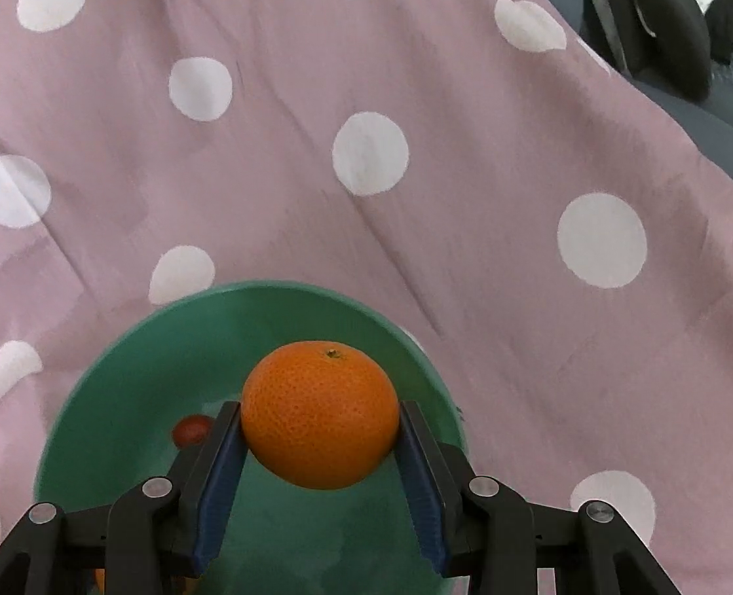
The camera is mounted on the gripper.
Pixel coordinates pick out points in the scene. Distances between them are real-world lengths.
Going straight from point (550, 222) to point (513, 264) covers 1.6 in.
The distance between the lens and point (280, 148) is 12.7 in.
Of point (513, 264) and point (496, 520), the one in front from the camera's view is point (496, 520).
